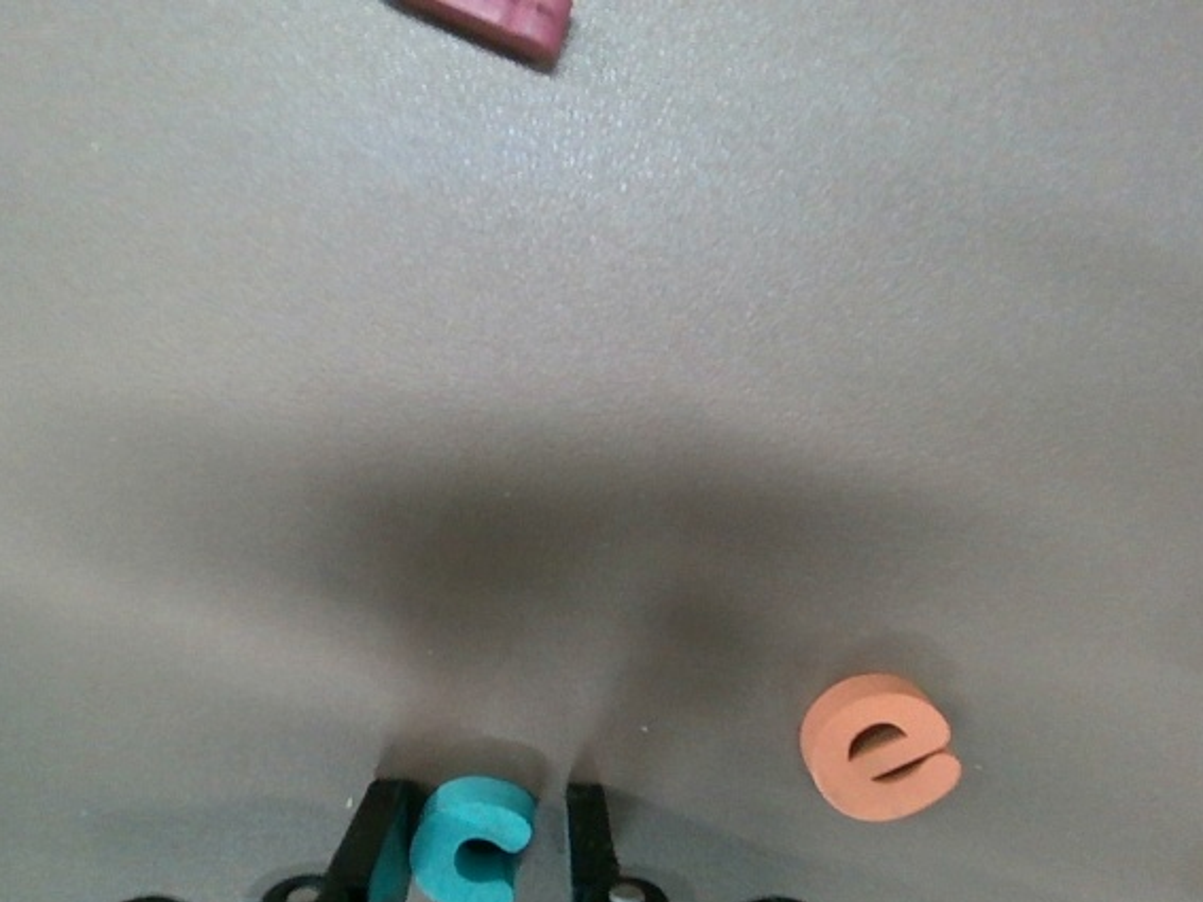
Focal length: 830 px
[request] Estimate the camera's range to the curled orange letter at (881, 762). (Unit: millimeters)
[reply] About 144 millimeters.
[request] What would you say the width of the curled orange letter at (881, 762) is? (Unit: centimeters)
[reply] I'd put it at 2.4 centimeters.
